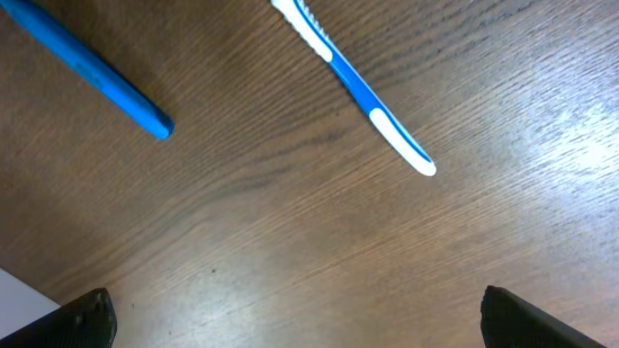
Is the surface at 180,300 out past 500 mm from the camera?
no
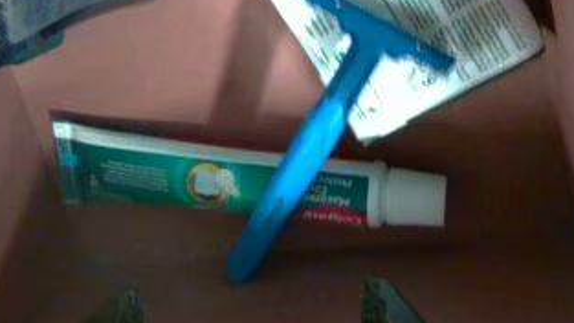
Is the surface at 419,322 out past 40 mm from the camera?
yes
